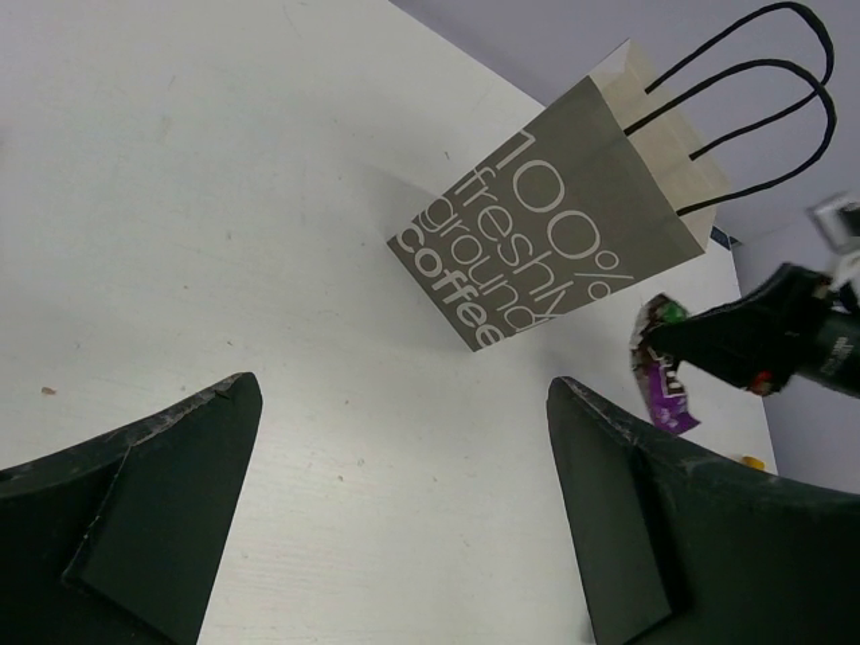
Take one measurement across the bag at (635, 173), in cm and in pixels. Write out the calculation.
Real span ≈ 12.1 cm
Edge pixels: (569, 90), (700, 253)
Apparent span = √((700 − 569)² + (253 − 90)²) = 209 px
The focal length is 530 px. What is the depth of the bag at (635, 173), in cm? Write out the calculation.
Distance from the camera = focal length × real span / apparent span = 530 × 12.1 / 209 = 30.7 cm
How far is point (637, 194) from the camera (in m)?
0.310
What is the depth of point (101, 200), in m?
0.340
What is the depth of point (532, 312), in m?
0.409
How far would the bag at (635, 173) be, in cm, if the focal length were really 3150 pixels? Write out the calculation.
Distance from the camera = focal length × real span / apparent span = 3150 × 12.1 / 209 = 182.4 cm
